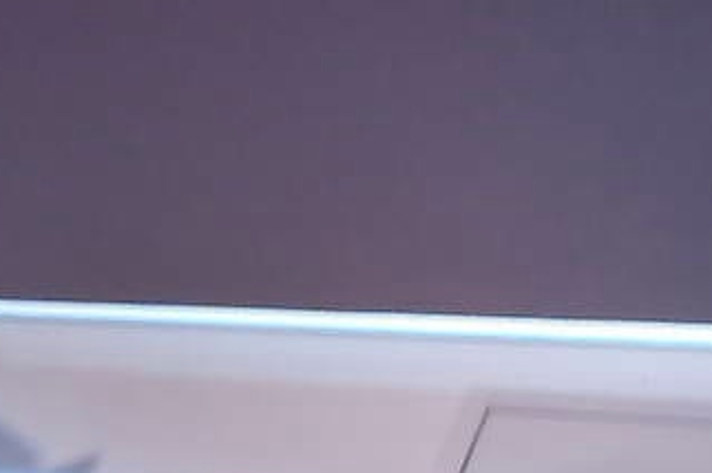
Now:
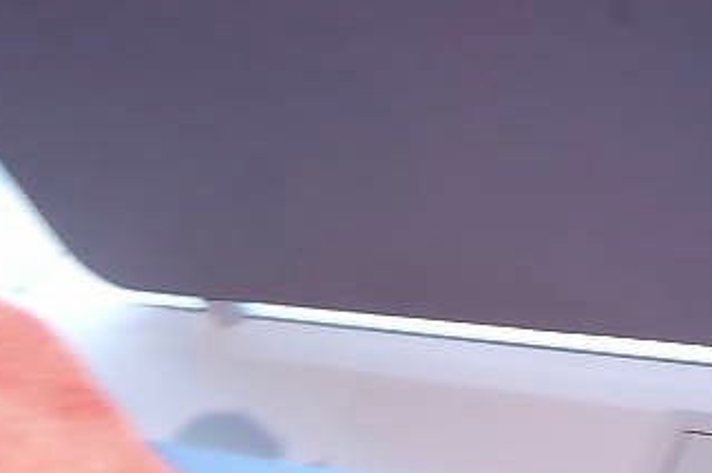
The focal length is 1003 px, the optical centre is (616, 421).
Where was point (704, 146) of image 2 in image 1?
[484, 103]
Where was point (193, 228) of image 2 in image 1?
out of view
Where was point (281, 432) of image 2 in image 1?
[37, 440]
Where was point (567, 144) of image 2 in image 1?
[336, 105]
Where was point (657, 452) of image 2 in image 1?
[463, 432]
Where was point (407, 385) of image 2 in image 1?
[185, 380]
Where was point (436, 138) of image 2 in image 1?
[189, 101]
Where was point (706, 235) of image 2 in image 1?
[496, 200]
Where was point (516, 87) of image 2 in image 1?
[272, 41]
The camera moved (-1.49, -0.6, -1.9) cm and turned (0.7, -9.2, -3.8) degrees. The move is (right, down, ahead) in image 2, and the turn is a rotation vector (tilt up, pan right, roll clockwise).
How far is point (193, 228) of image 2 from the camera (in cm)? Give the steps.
Match in image 1: out of view, so can't triangulate
Depth by eye ≈ 55.3 cm
